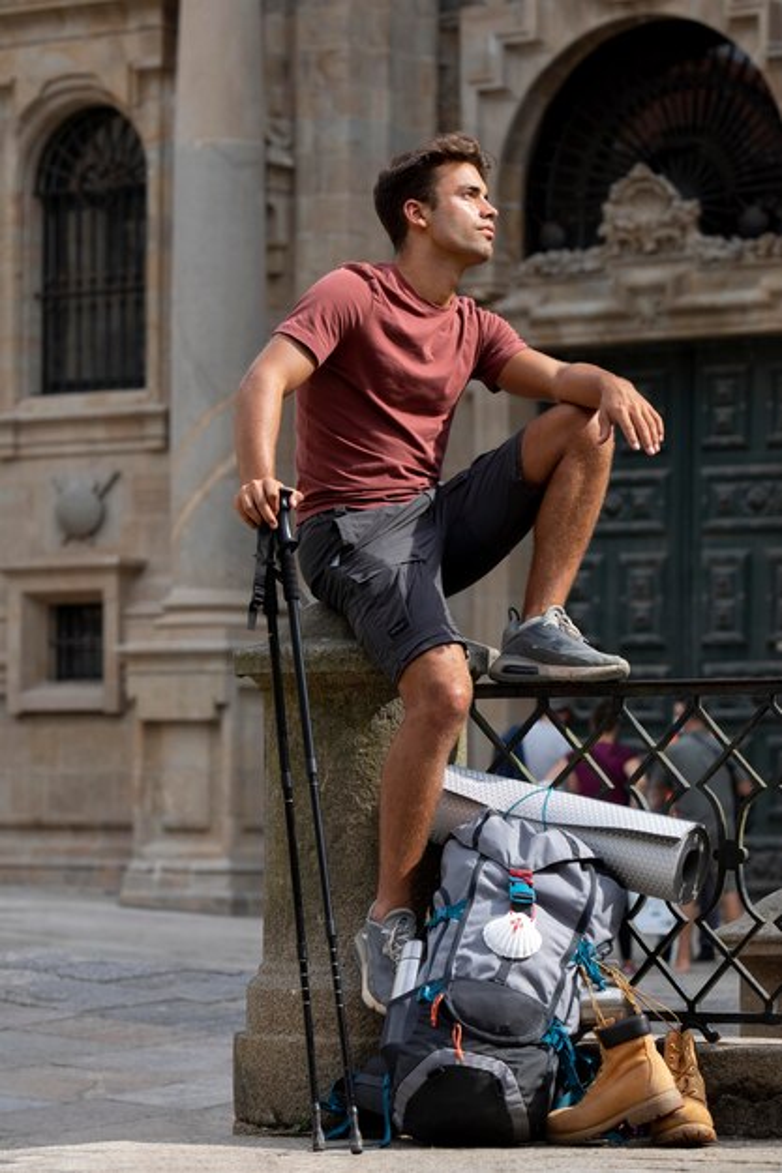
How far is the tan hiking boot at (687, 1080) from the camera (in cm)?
951.9
